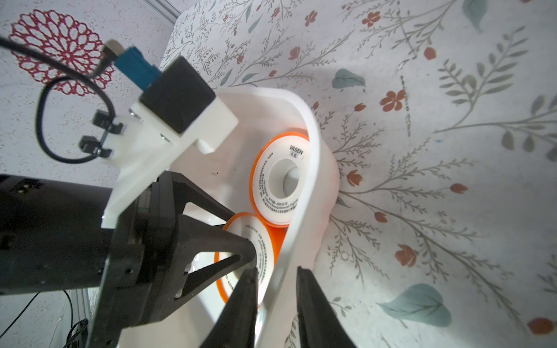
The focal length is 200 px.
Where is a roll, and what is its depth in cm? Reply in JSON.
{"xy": [279, 169], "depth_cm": 17.2}
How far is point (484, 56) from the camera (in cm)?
11.9
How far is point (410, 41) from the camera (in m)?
0.15
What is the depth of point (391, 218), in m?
0.13
